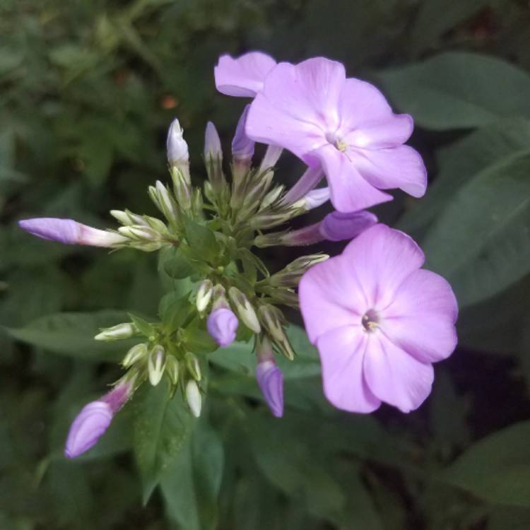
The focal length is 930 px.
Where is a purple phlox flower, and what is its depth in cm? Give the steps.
Position in the image: (378, 321)
Edges: (372, 227), (378, 406)
Size in pixels = sqrt((378 - 372)**2 + (406 - 227)**2) = 179 px
Real size ~ 2.5 cm
Depth = focal length * real size / size in pixels = 930 * 2.5 / 179 = 13.0 cm
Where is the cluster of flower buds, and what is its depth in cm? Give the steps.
Position in the image: (246, 222)
Edges: (76, 455), (380, 95)
Size in pixels = sqrt((380 - 76)**2 + (455 - 95)**2) = 471 px
Real size ~ 7.1 cm
Depth = focal length * real size / size in pixels = 930 * 7.1 / 471 = 14.0 cm
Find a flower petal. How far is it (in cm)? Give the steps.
Position in the image: (422, 317)
Edges: (421, 270), (425, 362)
Size in pixels = sqrt((425 - 421)**2 + (362 - 270)**2) = 92 px
Real size ~ 1.3 cm
Depth = focal length * real size / size in pixels = 930 * 1.3 / 92 = 13.1 cm
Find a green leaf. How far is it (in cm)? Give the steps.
Position in the image: (74, 334)
Edges: (5, 328), (133, 341)
Size in pixels = sqrt((133 - 5)**2 + (341 - 328)**2) = 129 px
Real size ~ 2.3 cm
Depth = focal length * real size / size in pixels = 930 * 2.3 / 129 = 16.6 cm
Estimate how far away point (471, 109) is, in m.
0.189
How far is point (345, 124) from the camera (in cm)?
13.9
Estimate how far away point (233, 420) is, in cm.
18.8
